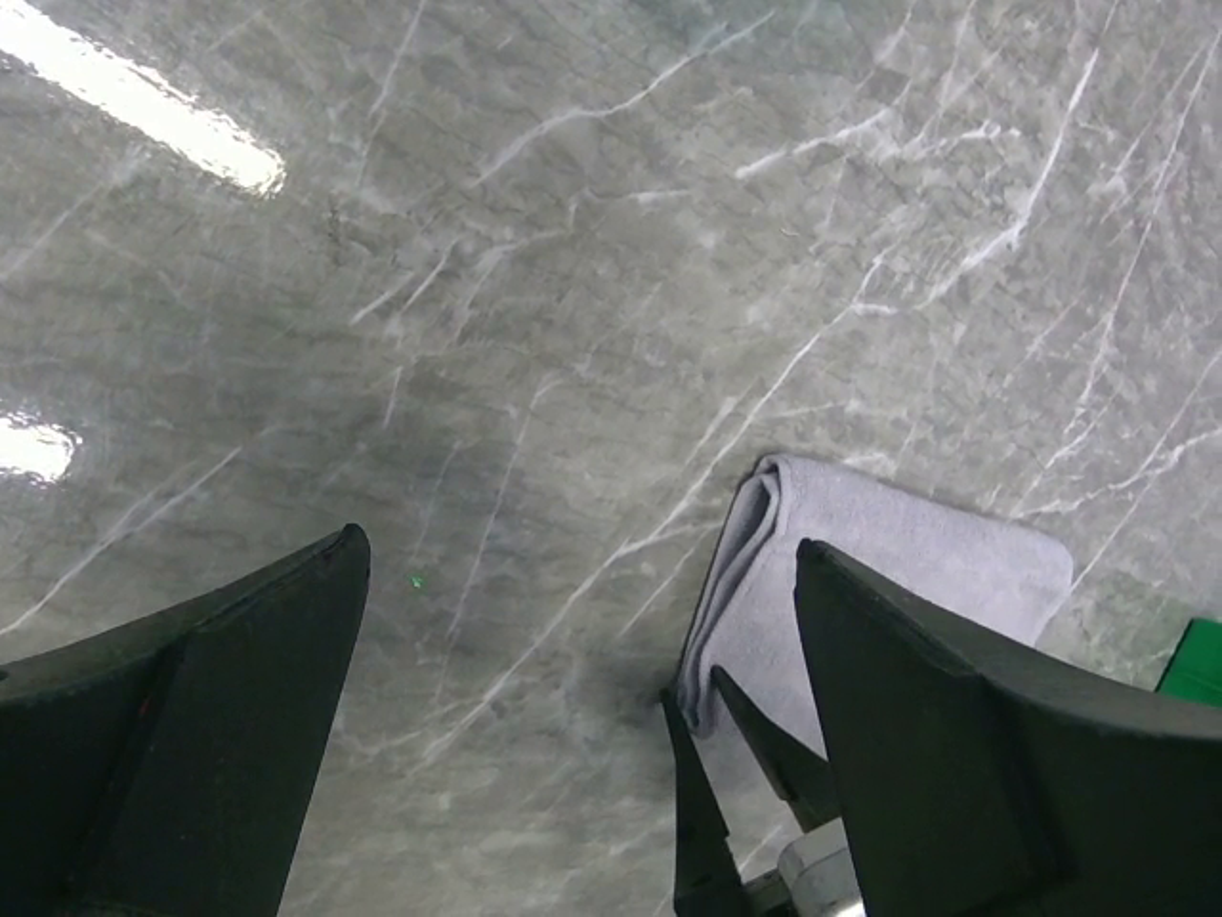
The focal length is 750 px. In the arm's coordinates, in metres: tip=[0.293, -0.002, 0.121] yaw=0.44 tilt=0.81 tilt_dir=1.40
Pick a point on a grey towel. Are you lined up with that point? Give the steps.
Grey towel: at (999, 574)
Spot straight below the gripper: (415, 444)
Gap right in the picture ≈ 0.314 m
Gap up in the picture ≈ -0.103 m
Picture right, in the arm's axes = (cos(yaw), sin(yaw)) = (cos(0.44), sin(0.44)) = (0.905, 0.426)
Picture up, in the arm's axes = (-sin(yaw), cos(yaw)) = (-0.426, 0.905)
Move = gap right * picture right + gap up * picture up = 0.314 * (0.905, 0.426) + (-0.103) * (-0.426, 0.905) = (0.328, 0.041) m
Target = tip + move = (0.293, -0.002) + (0.328, 0.041) = (0.621, 0.039) m
Distance to move = sqrt(0.328^2 + 0.041^2) = 0.331 m
Lined up (within 0.02 m)? 0.331 >= 0.02, so no
